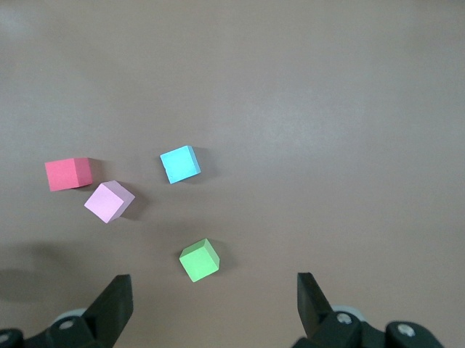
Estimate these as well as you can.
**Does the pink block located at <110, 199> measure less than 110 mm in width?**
Yep

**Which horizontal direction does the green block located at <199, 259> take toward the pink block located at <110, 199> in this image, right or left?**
Left

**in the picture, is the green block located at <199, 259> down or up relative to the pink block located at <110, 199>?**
Down

